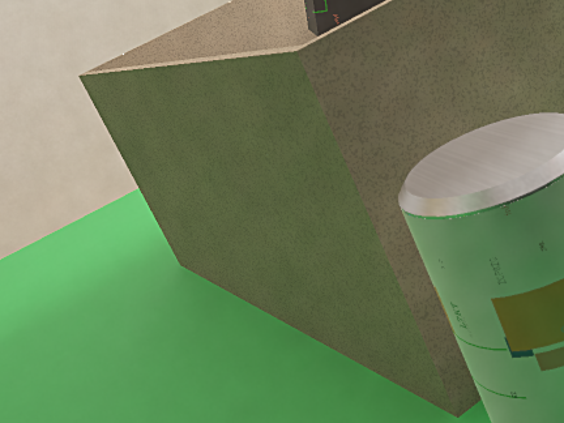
### please estimate depth for the can at 548,306
Report lengths in cm. No need to be exact.
25 centimetres

### How far back from the lens is the surface at 114,178, in cm? No need to be exact.
278 centimetres

### Measured from the camera, is the surface at 140,175 farther than the surface at 346,398?
Yes

